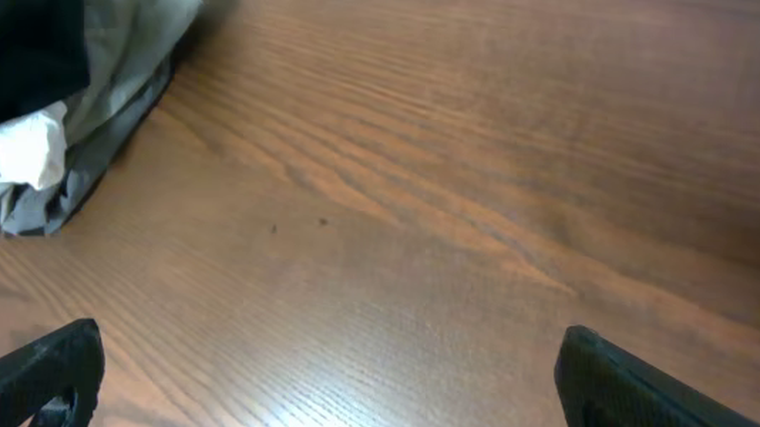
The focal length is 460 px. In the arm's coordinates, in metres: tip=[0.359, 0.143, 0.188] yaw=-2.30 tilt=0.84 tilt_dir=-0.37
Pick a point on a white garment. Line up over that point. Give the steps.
White garment: pixel (19, 150)
Spot straight below the gripper: (454, 360)
Offset right in the picture ≈ -0.296 m
Offset up in the picture ≈ 0.146 m
Picture right, in the arm's axes = (cos(yaw), sin(yaw)) = (cos(-2.30), sin(-2.30)) = (-0.666, -0.746)
Picture up, in the arm's axes = (-sin(yaw), cos(yaw)) = (0.746, -0.666)
Move = offset right × picture right + offset up × picture up = -0.296 × (-0.666, -0.746) + 0.146 × (0.746, -0.666) = (0.306, 0.124) m
Target = tip + move = (0.359, 0.143) + (0.306, 0.124) = (0.665, 0.267) m
Length of the move = √(0.306² + 0.124²) = 0.330 m
Lined up to begin with (within 0.02 m)? 0.330 ≥ 0.02, so no
